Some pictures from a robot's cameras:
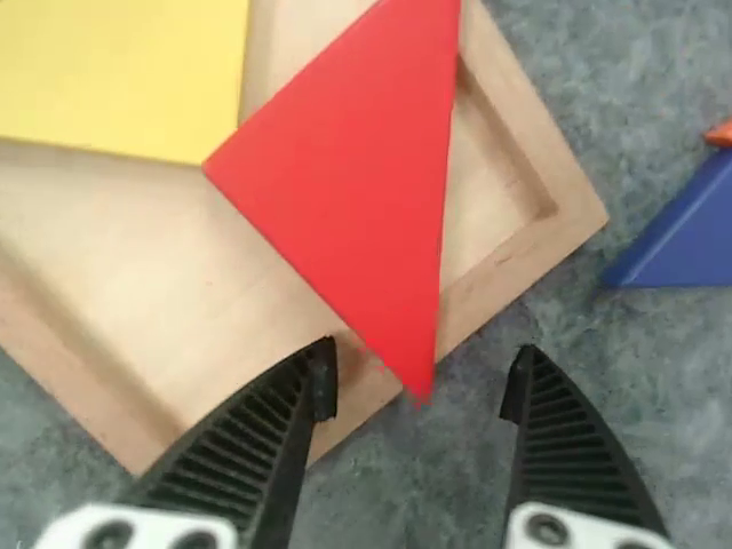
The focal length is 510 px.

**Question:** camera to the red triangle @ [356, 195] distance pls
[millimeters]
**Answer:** 104 mm from the camera.

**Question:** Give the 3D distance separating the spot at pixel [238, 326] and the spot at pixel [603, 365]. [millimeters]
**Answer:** Roughly 95 mm.

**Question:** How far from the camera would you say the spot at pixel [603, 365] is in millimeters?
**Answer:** 138 mm or so.

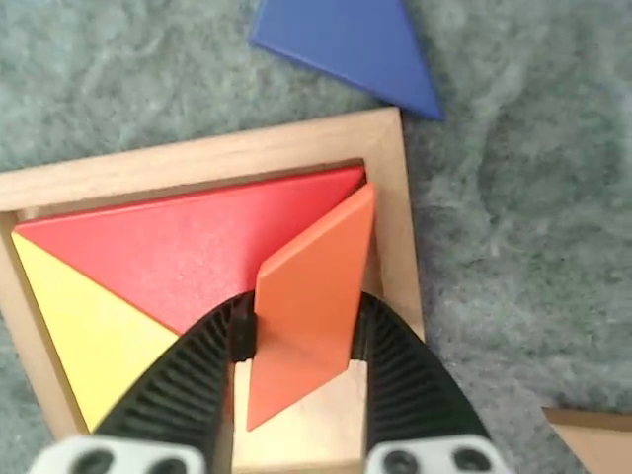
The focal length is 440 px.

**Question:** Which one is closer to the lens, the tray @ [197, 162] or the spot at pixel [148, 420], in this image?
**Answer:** Should be the spot at pixel [148, 420].

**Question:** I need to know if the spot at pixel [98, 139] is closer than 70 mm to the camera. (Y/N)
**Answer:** N

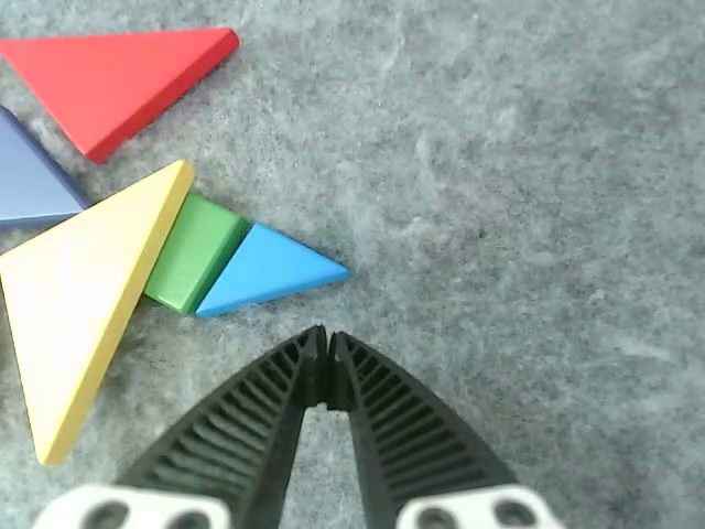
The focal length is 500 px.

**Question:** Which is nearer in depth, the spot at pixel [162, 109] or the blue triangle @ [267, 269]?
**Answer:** The blue triangle @ [267, 269] sits closer.

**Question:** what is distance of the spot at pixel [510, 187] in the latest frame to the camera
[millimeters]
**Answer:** Maybe 155 mm.

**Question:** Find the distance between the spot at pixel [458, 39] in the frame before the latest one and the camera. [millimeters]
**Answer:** Depth: 104 mm.

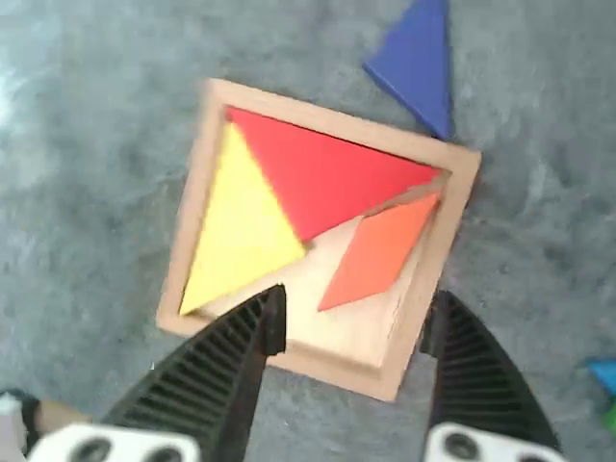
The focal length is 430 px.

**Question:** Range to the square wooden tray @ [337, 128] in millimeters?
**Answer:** Its depth is about 187 mm.

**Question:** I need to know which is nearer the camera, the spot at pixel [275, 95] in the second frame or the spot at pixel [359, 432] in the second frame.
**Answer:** The spot at pixel [275, 95] in the second frame is in front.

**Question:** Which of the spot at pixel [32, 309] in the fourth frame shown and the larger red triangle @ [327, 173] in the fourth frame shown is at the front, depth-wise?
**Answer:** Should be the larger red triangle @ [327, 173] in the fourth frame shown.

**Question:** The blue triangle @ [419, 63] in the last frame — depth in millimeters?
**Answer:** I'd estimate 179 mm.

